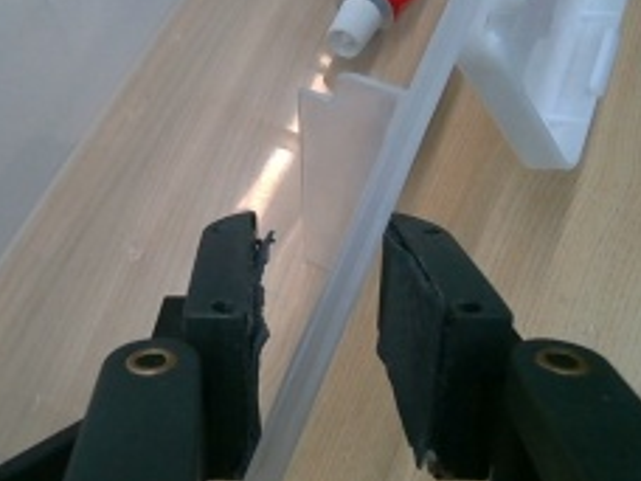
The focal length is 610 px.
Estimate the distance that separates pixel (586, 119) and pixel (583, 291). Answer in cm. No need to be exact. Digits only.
6

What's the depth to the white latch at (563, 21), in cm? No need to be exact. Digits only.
16

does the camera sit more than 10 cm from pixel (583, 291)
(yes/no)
yes

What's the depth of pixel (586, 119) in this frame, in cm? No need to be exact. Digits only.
16

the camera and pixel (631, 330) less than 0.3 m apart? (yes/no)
yes

